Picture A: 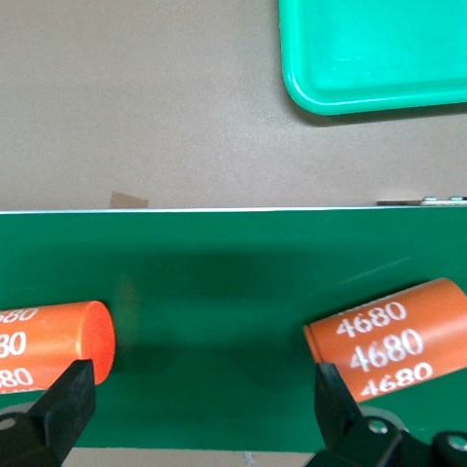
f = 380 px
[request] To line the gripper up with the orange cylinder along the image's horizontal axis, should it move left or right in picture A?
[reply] Right.
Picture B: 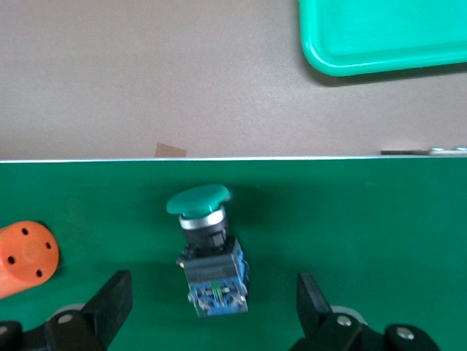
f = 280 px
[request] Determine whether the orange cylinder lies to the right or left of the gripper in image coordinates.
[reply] Left.
